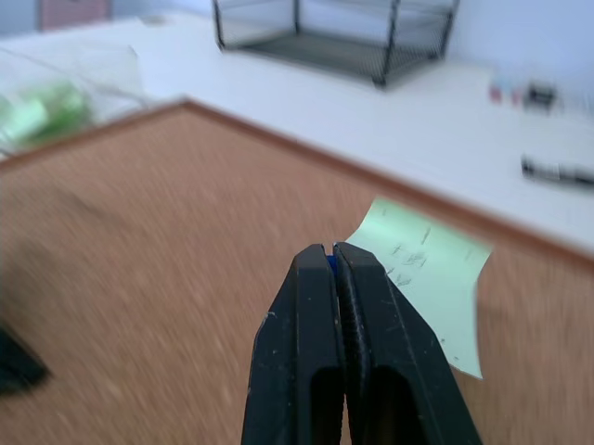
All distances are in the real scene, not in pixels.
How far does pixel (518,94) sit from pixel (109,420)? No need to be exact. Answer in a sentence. Measured point to point, pixel (109,420) and pixel (518,94) are 47 cm apart.
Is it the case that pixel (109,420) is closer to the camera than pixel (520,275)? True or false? True.
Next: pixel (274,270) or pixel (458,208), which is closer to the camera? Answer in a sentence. From the camera's viewpoint, the closer of pixel (274,270) and pixel (458,208) is pixel (274,270).
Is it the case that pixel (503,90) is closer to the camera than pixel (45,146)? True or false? False.
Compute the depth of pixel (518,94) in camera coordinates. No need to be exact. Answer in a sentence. The estimated depth of pixel (518,94) from the camera is 40 cm.
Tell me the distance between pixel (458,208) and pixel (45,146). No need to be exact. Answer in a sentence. The estimated distance from pixel (45,146) to pixel (458,208) is 31 cm.
